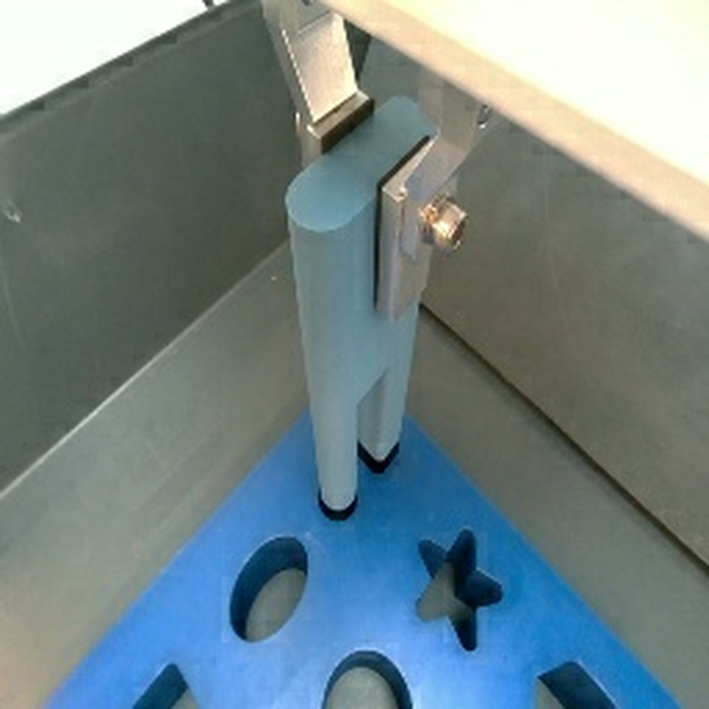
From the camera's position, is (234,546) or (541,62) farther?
(234,546)

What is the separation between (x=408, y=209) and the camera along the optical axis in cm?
11.5

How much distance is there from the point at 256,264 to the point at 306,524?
0.208 m

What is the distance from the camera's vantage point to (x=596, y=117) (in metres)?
0.062

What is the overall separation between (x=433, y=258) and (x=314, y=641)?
240 mm

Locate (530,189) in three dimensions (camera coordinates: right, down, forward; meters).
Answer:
(0.135, -0.091, 0.316)

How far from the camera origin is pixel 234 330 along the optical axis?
14.09 inches

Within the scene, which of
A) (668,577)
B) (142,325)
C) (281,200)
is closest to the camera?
(668,577)

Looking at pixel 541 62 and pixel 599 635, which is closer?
pixel 541 62

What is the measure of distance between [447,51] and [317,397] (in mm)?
111

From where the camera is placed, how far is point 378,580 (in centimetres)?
22.6

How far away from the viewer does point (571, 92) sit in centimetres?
6.4

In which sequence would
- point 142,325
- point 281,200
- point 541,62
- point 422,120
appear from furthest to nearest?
point 281,200
point 142,325
point 422,120
point 541,62

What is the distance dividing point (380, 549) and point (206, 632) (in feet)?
0.308

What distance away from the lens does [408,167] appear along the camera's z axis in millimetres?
119

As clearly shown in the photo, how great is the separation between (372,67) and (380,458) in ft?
0.861

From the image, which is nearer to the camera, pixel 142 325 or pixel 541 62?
pixel 541 62

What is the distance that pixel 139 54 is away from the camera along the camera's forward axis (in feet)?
0.887

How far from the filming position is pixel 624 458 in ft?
0.970

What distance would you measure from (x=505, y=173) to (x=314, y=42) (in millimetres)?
246

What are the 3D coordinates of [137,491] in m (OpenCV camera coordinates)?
(-0.144, 0.071, 0.296)

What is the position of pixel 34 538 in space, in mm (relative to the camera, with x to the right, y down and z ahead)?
(-204, 91, 280)

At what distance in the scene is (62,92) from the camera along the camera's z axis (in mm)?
252
